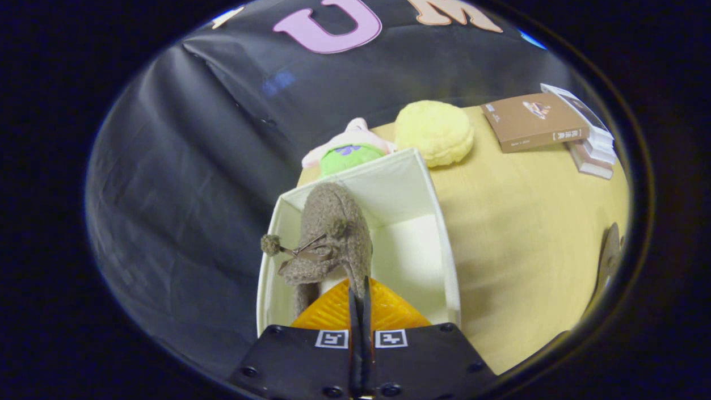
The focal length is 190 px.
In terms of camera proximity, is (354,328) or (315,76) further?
(315,76)

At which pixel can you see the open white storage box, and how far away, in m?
(445, 246), 0.111 m

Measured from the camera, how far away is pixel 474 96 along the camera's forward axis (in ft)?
1.45

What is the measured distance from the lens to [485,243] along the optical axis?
0.765ft

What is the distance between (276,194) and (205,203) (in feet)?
1.04

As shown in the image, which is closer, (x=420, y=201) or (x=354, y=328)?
(x=354, y=328)

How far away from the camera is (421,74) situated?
433 mm

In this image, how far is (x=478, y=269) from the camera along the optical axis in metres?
0.22

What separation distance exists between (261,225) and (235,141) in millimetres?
389

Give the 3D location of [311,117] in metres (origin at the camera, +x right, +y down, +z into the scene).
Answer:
(-0.170, -0.364, 0.633)

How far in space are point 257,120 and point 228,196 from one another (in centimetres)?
36.0

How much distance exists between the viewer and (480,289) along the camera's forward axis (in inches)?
7.85

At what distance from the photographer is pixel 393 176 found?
0.663 ft

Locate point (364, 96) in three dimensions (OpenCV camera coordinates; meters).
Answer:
(0.025, -0.409, 0.545)

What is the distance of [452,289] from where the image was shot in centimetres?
9.3

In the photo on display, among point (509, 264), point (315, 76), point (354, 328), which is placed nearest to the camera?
point (354, 328)

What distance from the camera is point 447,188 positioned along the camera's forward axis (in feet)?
1.03

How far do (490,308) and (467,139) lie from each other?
0.32m
